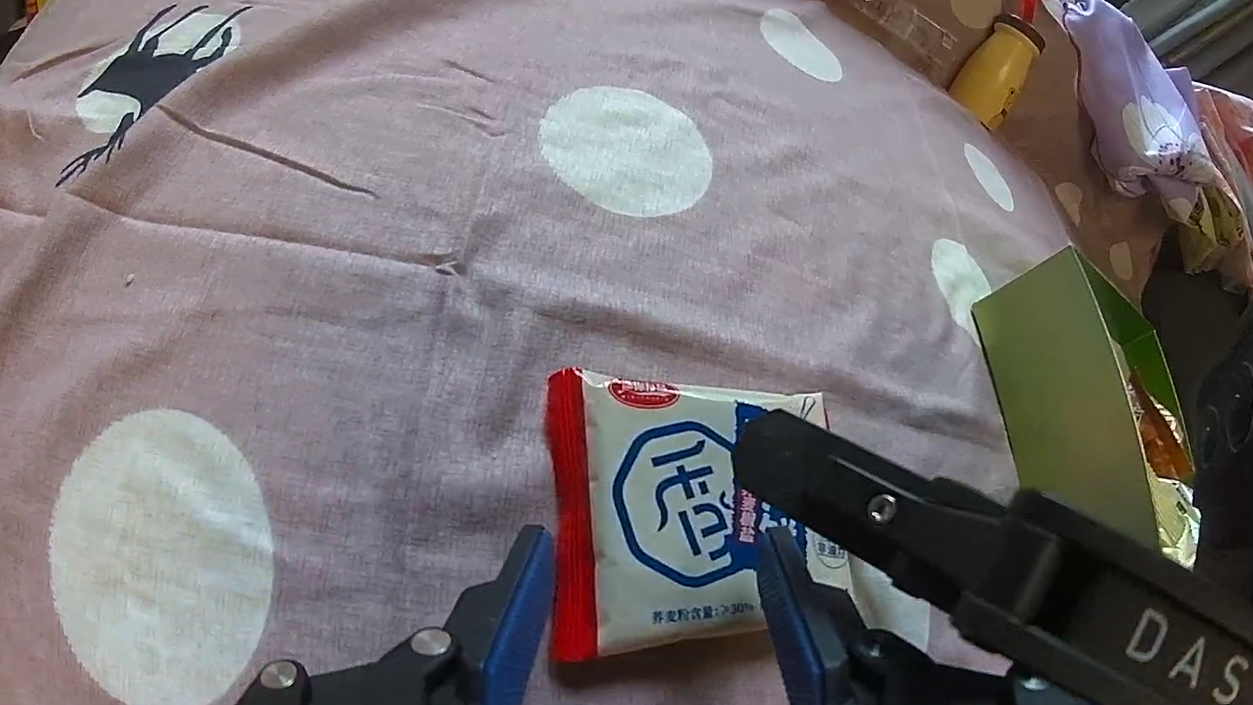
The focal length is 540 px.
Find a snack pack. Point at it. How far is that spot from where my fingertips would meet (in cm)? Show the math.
Where the fingertips would meet: pixel (664, 546), depth ≈ 13.1 cm
Snack pack: pixel (656, 527), depth ≈ 12.1 cm
Ahead = object depth − fingertip depth = 12.1 − 13.1 = -1.0 cm
Right of the fingertips ≈ -0.2 cm
Down from the fingertips ≈ -0.7 cm
Distance = √(ahead² + right² + down²) = √((-1.0)² + (-0.2)² + (-0.7)²) = 1.2 cm
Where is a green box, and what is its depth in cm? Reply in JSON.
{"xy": [1054, 324], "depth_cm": 20.5}
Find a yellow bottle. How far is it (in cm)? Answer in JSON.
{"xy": [991, 76], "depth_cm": 39.5}
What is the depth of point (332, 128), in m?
0.12
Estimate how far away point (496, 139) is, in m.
0.15
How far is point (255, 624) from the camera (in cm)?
8.2
